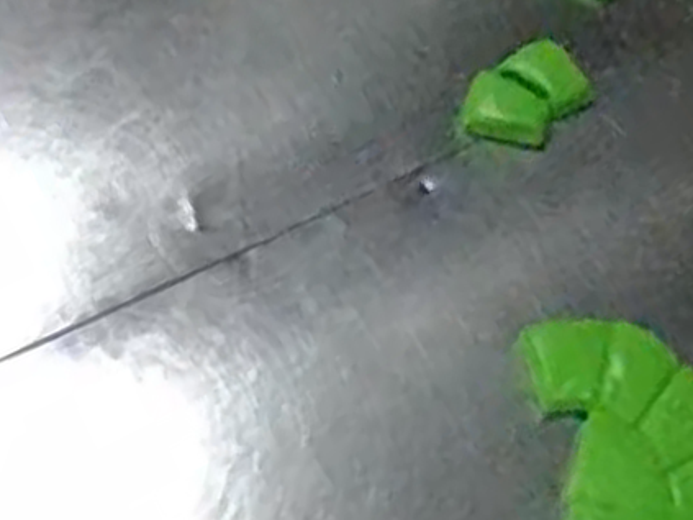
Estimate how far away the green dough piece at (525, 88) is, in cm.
78.4
